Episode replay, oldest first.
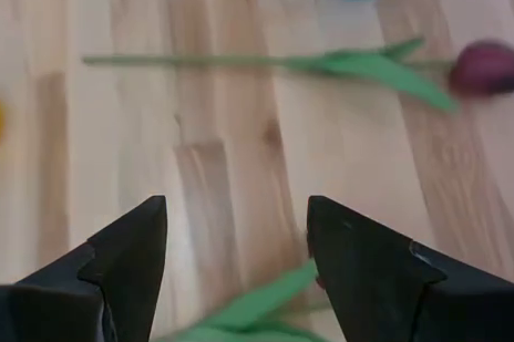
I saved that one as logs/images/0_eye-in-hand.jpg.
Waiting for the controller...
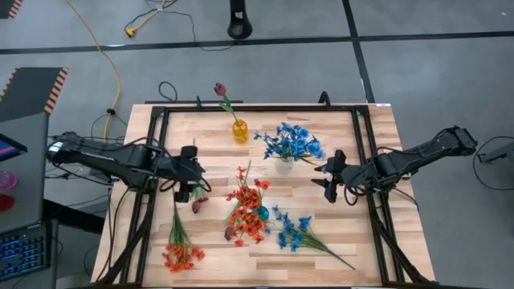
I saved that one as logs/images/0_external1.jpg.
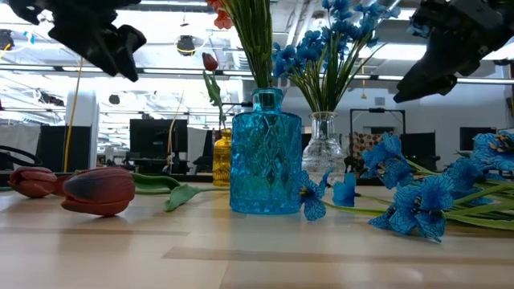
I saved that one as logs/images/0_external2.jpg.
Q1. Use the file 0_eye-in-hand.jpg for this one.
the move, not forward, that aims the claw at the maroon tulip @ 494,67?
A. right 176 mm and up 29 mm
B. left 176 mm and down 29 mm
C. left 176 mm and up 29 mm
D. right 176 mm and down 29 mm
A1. A

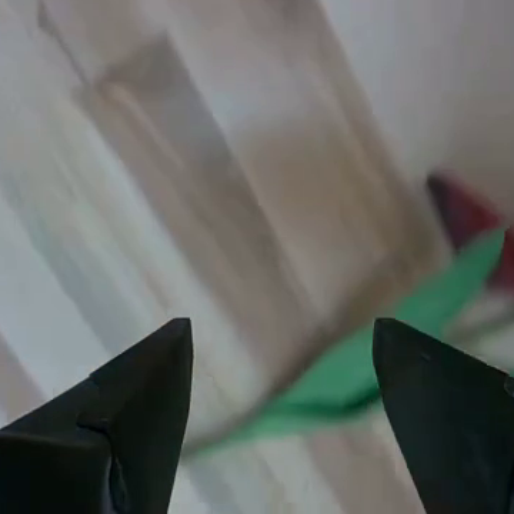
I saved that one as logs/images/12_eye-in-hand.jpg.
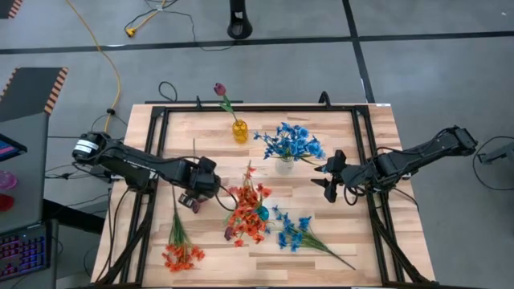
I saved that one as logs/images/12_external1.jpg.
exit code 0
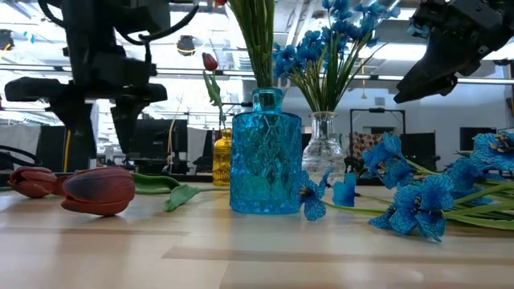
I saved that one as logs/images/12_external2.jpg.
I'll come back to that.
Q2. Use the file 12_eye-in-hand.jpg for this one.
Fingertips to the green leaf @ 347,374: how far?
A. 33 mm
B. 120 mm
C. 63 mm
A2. C

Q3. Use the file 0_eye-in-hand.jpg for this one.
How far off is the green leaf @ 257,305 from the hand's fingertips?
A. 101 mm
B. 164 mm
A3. B

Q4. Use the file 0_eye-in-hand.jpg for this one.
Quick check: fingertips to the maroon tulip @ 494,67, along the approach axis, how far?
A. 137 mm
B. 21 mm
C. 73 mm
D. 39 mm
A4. A

